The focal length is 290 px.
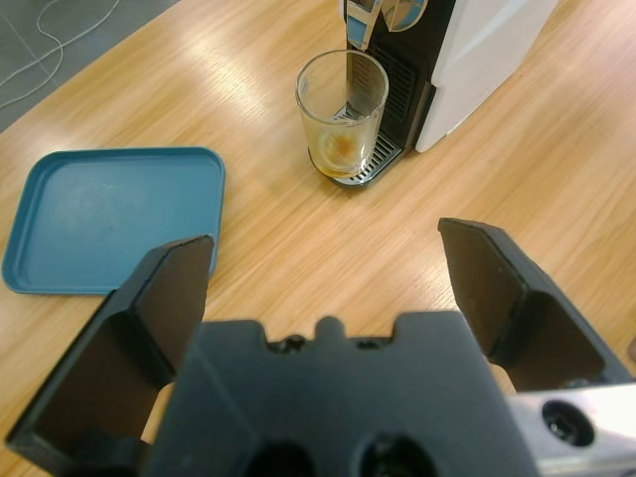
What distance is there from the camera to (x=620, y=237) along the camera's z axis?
0.966 feet

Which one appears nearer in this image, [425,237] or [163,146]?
[425,237]

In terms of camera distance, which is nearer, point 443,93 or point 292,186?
point 443,93

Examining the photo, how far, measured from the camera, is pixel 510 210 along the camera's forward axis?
310 millimetres

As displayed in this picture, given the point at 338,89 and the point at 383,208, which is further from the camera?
the point at 383,208

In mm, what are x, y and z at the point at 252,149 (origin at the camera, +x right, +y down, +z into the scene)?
(-84, -127, 346)

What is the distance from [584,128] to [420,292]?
0.27 meters

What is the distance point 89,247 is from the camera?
32.3cm

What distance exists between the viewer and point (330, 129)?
0.24 metres

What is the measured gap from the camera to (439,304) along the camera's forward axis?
28.9cm

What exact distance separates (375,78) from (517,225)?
20.5 cm

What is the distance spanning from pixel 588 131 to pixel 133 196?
1.714 feet

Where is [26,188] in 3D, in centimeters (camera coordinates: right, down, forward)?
(-34.9, -8.1, 33.7)

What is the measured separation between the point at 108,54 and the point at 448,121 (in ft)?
1.49

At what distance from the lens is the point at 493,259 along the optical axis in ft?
0.28

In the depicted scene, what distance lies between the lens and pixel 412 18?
185 millimetres

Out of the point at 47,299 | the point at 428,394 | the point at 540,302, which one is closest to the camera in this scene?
the point at 428,394

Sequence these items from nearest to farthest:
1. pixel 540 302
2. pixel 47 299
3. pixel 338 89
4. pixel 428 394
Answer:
pixel 428 394 < pixel 540 302 < pixel 338 89 < pixel 47 299

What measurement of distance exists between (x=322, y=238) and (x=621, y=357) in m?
0.30

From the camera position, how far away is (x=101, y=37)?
1444 millimetres

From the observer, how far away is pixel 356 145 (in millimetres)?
258

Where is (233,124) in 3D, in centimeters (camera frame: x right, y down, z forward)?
(-11.1, -16.1, 35.6)

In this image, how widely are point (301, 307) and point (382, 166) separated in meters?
0.17
